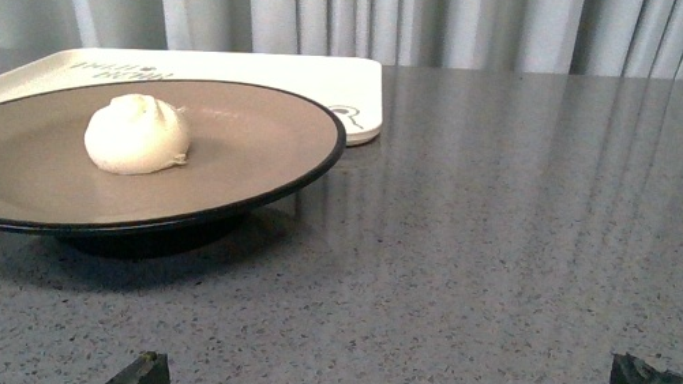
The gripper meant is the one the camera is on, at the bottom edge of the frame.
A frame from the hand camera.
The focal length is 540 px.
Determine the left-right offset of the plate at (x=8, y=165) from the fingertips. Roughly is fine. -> Left by 7 inches.
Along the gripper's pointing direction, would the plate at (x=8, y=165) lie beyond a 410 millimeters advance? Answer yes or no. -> No.
